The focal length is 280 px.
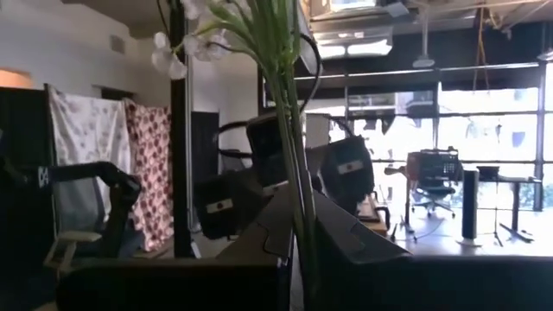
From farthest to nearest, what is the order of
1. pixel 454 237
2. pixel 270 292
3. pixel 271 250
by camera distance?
pixel 454 237 → pixel 271 250 → pixel 270 292

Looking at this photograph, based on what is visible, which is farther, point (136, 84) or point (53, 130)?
point (136, 84)

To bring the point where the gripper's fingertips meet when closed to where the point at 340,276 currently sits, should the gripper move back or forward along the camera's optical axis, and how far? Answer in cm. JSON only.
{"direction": "back", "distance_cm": 4.9}

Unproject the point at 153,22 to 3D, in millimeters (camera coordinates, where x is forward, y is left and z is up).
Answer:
(4400, 1923, 2063)

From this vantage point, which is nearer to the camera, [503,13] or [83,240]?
[83,240]

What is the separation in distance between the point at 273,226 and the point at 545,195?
5053 millimetres

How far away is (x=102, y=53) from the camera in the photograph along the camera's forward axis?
12.922 ft

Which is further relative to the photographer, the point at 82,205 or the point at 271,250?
the point at 82,205

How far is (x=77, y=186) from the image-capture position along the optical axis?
223.7 centimetres

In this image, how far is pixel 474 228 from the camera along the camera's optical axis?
3420 millimetres

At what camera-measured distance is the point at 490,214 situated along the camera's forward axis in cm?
367.0

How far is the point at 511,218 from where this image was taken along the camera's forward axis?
360.1 centimetres

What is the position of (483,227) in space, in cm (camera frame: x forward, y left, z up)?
(365.5, -275.0, -99.2)

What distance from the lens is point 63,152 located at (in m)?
2.298

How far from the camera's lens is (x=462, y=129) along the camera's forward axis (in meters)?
3.911

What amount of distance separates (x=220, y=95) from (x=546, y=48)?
4713mm

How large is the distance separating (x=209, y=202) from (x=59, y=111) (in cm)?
265.2

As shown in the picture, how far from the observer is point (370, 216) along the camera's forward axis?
5.698 ft

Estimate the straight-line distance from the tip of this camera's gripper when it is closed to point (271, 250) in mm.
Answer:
50

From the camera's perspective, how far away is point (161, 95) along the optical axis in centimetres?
487.7

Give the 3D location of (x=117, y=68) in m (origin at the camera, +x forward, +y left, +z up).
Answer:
(4.193, 2.367, 1.263)

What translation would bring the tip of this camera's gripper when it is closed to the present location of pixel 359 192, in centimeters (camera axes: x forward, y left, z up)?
(17.6, -7.6, -2.2)

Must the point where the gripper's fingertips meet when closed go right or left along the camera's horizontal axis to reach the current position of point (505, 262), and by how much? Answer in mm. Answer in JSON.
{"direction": "right", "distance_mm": 19}

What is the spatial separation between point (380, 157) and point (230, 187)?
433.5 cm

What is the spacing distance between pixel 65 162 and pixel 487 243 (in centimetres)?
448.2

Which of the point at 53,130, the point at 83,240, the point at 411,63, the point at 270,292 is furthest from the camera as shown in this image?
the point at 411,63

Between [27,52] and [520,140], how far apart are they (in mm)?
6083
